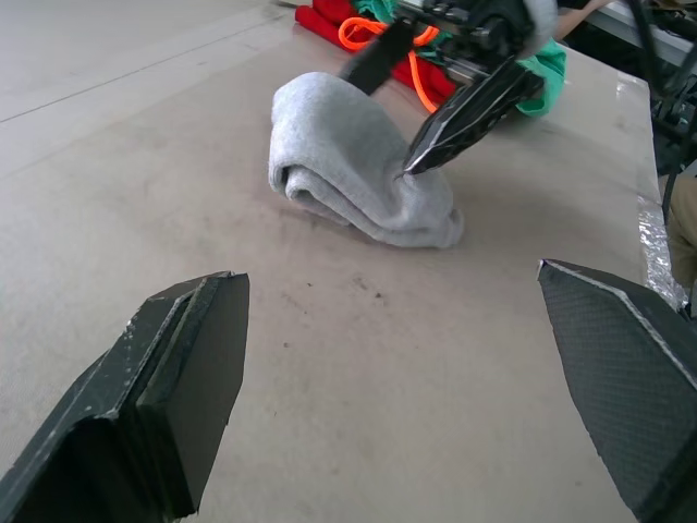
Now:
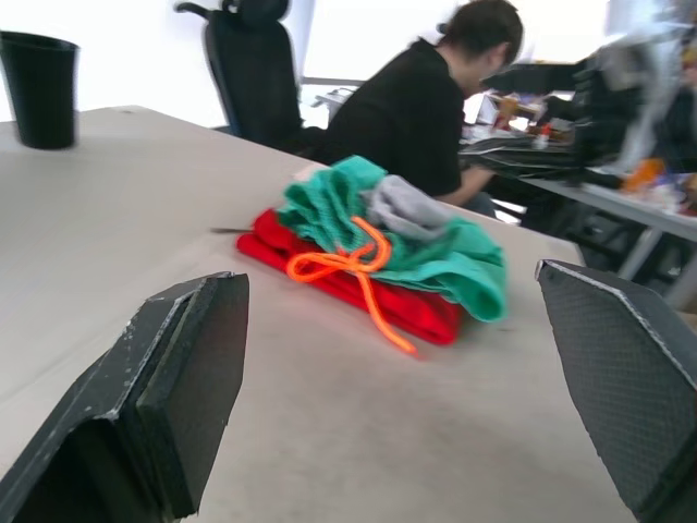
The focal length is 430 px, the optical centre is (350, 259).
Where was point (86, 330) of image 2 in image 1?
[162, 56]
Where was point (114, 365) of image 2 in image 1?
on the gripper
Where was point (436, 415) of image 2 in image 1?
[462, 167]
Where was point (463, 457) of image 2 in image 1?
[480, 195]
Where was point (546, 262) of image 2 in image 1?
on the gripper
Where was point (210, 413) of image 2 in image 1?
on the gripper
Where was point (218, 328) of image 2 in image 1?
on the gripper
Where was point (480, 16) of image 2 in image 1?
out of view
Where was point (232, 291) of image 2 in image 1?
on the gripper
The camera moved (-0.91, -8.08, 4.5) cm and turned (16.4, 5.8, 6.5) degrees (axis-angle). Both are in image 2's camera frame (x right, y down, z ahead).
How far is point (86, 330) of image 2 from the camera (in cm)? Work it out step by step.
Match in image 1: (162, 56)
Lens distortion: small
With the camera's turn undone = (162, 56) rotated by (-16.4, -5.8, -6.5) degrees = (111, 209)
Disparity in y = 209 - 330 = -121 px
Pixels from centre = 209 - 259 = -50 px
Depth = (focal length * move down - pixels from centre * move ahead) / disparity = (430 * (-8.08) - (-50) * 4.5) / (-121) = (-3474.4 - (-225)) / (-121) = -3249.4 / (-121) = 26.9 cm
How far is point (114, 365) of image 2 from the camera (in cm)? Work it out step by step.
Match in image 1: it moves with the camera, so can't triangulate
Estimated depth: about 6.0 cm
